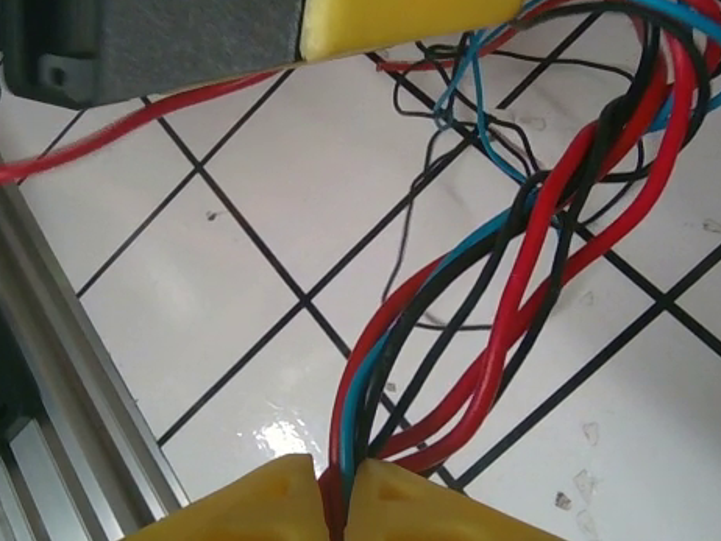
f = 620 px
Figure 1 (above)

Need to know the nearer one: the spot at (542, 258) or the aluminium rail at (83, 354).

The spot at (542, 258).

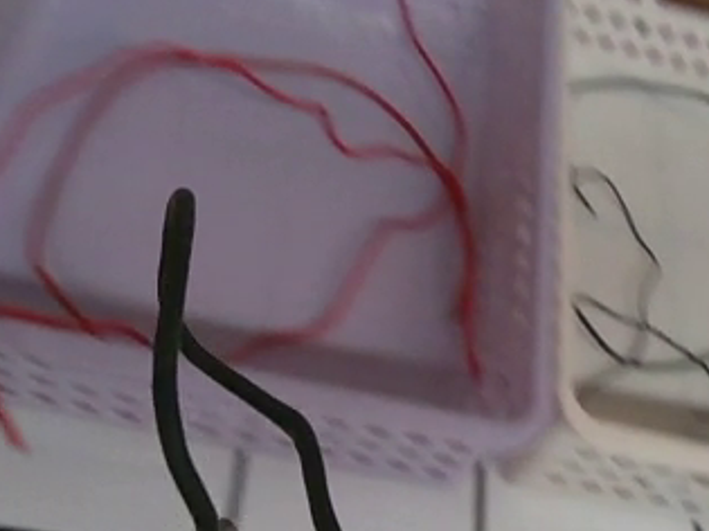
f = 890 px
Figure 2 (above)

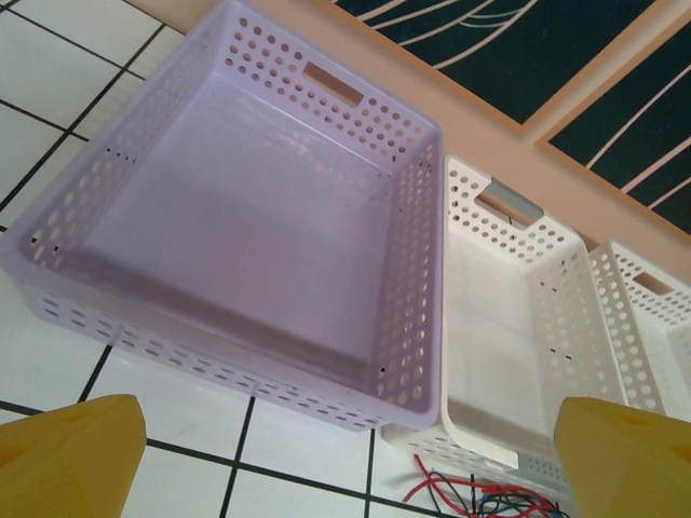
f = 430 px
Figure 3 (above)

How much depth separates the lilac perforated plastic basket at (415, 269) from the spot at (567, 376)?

65mm.

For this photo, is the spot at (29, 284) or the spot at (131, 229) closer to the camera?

The spot at (29, 284).

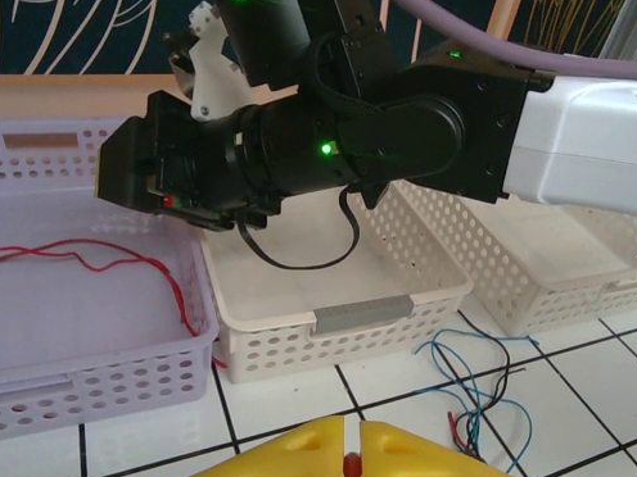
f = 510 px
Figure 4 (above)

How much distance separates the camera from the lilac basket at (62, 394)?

329mm.

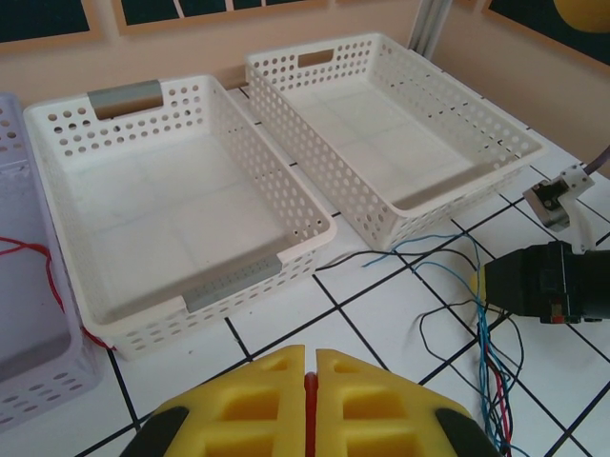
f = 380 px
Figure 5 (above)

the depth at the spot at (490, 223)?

475mm.

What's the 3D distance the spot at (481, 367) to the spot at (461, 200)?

176mm.

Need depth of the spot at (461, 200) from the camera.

419mm.

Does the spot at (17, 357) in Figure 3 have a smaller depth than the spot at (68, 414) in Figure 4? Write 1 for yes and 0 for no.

1

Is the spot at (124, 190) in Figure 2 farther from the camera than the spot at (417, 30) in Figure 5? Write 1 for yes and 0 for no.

0

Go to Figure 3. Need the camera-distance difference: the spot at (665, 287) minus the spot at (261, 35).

182mm.

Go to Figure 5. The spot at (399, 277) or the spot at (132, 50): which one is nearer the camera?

The spot at (399, 277).

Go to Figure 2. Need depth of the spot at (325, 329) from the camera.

389mm.

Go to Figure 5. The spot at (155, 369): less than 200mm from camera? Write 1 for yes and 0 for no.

0

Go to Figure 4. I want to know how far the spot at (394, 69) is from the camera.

274mm.

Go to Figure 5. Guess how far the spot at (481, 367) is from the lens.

350mm.

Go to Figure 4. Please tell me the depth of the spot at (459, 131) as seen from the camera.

213mm.

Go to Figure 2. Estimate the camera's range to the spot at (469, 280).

410mm.

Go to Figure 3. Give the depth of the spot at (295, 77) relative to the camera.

443mm.

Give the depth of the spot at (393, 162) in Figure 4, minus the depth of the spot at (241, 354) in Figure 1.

-44mm.

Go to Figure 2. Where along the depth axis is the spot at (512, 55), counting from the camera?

454mm.

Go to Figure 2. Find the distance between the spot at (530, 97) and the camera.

403mm.

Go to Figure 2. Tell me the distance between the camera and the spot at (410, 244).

424mm.

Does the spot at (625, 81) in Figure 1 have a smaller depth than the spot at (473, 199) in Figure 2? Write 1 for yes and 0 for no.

1

